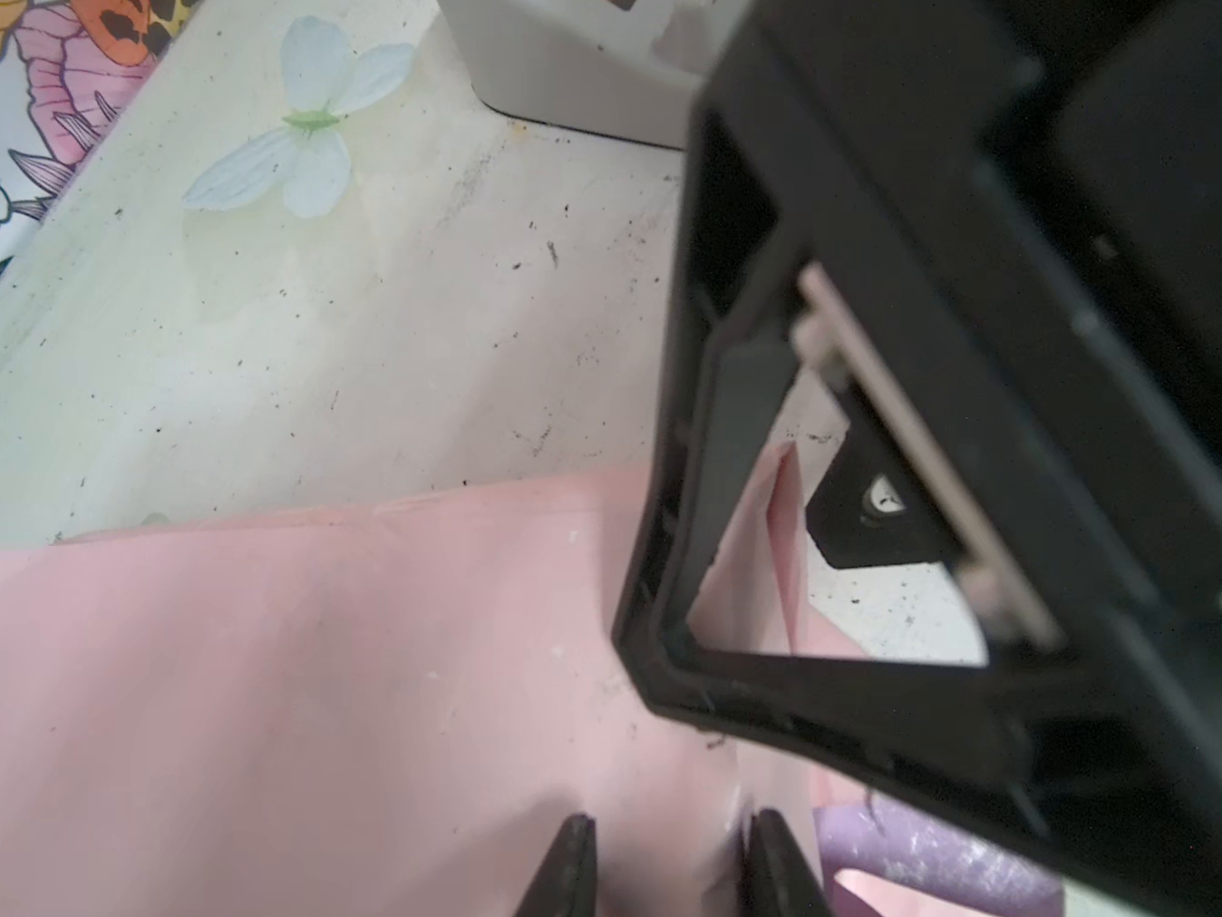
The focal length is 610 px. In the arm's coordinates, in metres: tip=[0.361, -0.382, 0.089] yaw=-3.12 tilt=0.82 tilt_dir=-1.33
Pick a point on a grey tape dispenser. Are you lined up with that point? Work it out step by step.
Grey tape dispenser: pixel (561, 66)
Where the gripper would land, going straight down: (671, 858)
Error right in the picture ≈ -0.047 m
Error up in the picture ≈ 0.223 m
Picture right, in the arm's axes = (cos(yaw), sin(yaw)) = (cos(-3.12), sin(-3.12)) = (-1.000, -0.022)
Picture up, in the arm's axes = (-sin(yaw), cos(yaw)) = (0.022, -1.000)
Move = error right · picture right + error up · picture up = -0.047 · (-1.000, -0.022) + 0.223 · (0.022, -1.000) = (0.052, -0.222) m
New position = tip + move = (0.361, -0.382) + (0.052, -0.222) = (0.413, -0.604) m
Length of the move = √(0.052² + (-0.222)²) = 0.228 m
Lined up (within 0.02 m)? 0.228 ≥ 0.02, so no
